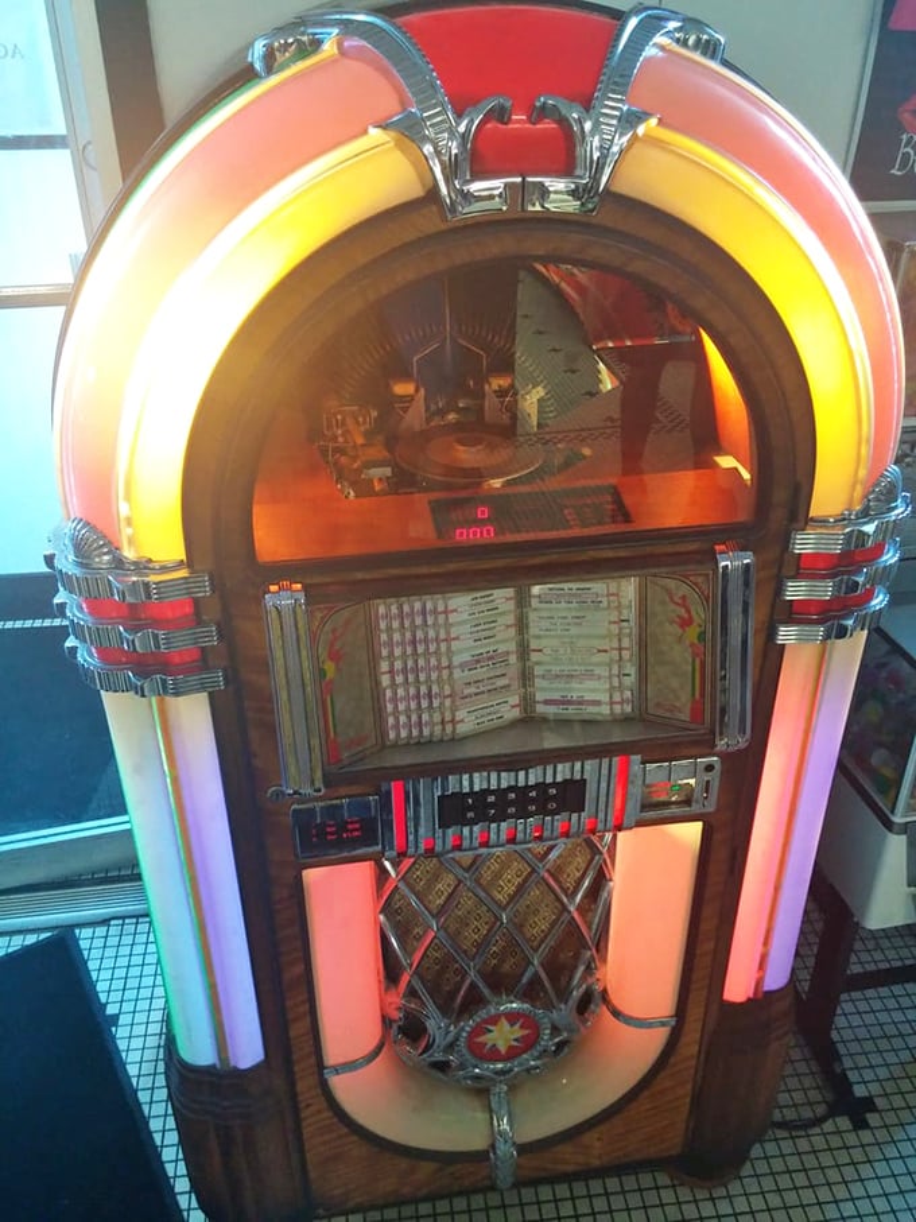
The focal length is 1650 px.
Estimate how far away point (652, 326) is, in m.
1.901
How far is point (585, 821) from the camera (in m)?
1.936
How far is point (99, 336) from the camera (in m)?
1.609
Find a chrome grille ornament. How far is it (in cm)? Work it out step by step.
Location: (496, 958)
Edge pixels: (407, 1060), (596, 837)
Size in the image = √((596 - 407)² + (1060 - 837)²) = 292 px
Real size ≈ 38.5 cm
Depth = focal length × real size / size in the image = 1650 × 38.5 / 292 = 217.6 cm
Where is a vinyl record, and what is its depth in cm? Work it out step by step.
Location: (466, 454)
Edge pixels: (395, 450), (540, 458)
Size in the image = √((540 - 395)² + (458 - 450)²) = 145 px
Real size ≈ 16.8 cm
Depth = focal length × real size / size in the image = 1650 × 16.8 / 145 = 191.2 cm
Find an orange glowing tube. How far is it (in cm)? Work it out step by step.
Location: (179, 241)
Edge pixels: (62, 496), (337, 43)
Size in the image = √((337 - 62)² + (496 - 43)²) = 530 px
Real size ≈ 50.4 cm
Depth = focal length × real size / size in the image = 1650 × 50.4 / 530 = 156.9 cm
